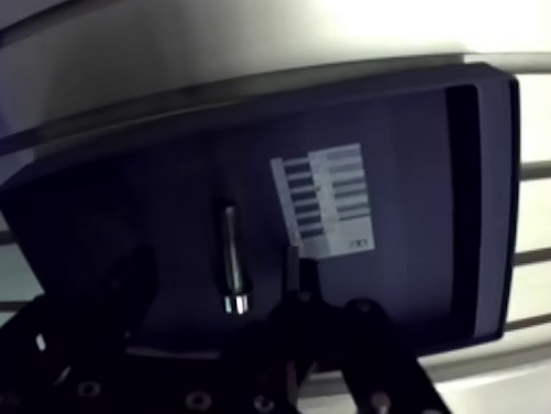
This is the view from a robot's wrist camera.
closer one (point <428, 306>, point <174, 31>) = Point <174, 31>.
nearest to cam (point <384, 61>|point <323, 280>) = Point <384, 61>.
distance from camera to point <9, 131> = 17.2 cm.
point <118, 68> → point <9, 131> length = 6.9 cm.
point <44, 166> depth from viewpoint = 15.8 cm.
